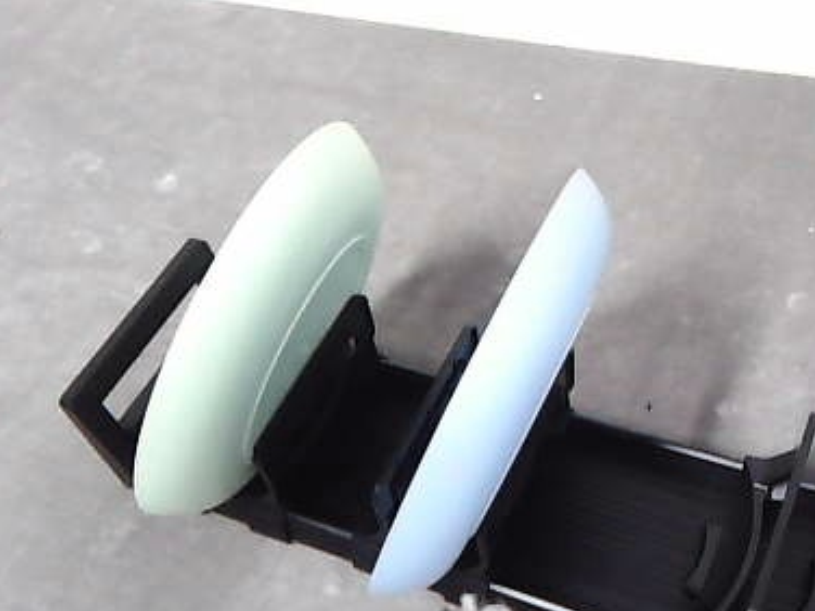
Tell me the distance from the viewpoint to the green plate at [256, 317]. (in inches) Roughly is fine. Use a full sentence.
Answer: The distance from the camera to the green plate at [256, 317] is 15 inches.
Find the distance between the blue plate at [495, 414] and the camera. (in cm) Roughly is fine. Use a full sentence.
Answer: From the viewpoint of this photo, the blue plate at [495, 414] is 32 centimeters away.
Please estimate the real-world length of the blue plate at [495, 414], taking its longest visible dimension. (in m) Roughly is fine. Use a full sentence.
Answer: Lengthwise, the blue plate at [495, 414] comes in at around 0.16 meters.
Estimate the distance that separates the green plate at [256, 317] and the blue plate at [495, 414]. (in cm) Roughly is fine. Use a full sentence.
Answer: The estimated distance from the blue plate at [495, 414] to the green plate at [256, 317] is 11 centimeters.
